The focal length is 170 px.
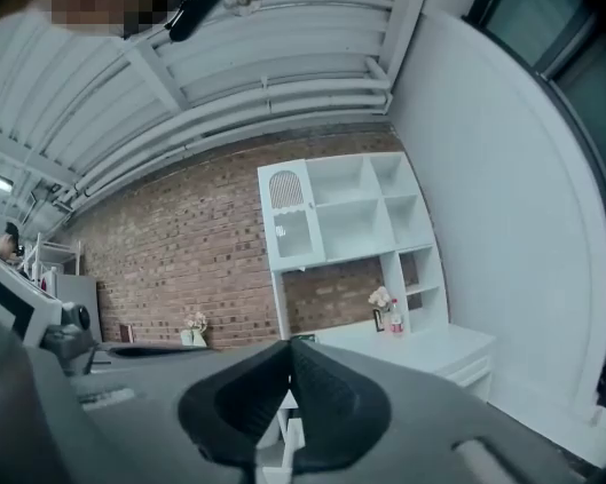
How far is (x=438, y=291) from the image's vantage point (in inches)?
37.23

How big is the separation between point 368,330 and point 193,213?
1705 mm

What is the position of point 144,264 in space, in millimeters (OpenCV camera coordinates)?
(-1512, 207, 1276)

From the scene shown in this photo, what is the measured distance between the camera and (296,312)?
1.196 m

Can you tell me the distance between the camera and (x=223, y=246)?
4.286ft

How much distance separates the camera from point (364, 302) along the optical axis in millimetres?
1208

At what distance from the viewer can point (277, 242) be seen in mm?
966

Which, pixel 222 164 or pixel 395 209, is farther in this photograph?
pixel 222 164

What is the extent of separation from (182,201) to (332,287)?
5.032 ft

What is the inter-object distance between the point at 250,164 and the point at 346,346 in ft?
5.316

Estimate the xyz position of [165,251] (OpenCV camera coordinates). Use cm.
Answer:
(-124.4, 7.3, 130.1)

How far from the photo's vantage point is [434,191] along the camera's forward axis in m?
1.261

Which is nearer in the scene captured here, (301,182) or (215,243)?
(301,182)

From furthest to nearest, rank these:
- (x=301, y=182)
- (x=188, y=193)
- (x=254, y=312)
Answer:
(x=188, y=193)
(x=254, y=312)
(x=301, y=182)

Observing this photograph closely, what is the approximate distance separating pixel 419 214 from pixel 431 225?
0.360ft

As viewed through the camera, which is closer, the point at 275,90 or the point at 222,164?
the point at 275,90

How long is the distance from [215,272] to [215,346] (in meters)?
0.597

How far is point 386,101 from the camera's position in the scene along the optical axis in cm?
128.7

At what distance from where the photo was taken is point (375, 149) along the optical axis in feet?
4.892

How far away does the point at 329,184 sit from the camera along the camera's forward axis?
1320 millimetres

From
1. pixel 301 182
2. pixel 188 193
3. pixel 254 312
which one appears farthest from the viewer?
pixel 188 193

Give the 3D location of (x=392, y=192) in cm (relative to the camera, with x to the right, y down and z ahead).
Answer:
(69.0, -38.2, 125.2)

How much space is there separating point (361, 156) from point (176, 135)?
1604 mm
